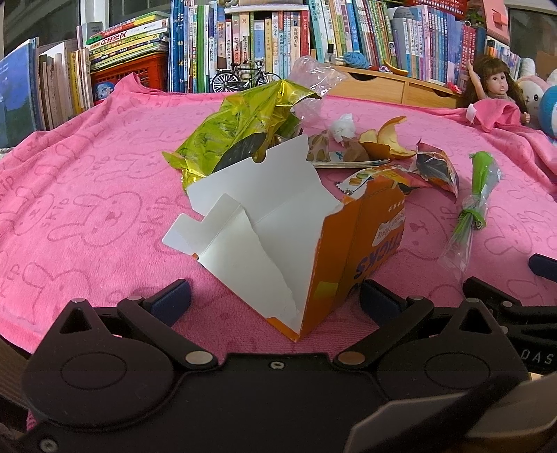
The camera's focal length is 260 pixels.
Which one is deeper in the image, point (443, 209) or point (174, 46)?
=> Point (174, 46)
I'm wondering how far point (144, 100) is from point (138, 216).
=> About 45.9 cm
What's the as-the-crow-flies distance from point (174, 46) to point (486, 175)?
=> About 66.9 cm
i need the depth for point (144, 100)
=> About 51.3 cm
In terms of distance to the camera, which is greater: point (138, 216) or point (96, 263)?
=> Point (138, 216)
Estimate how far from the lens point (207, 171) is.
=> About 21.1 cm
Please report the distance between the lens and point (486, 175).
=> About 19.4 cm
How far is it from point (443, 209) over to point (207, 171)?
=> About 22.7 cm
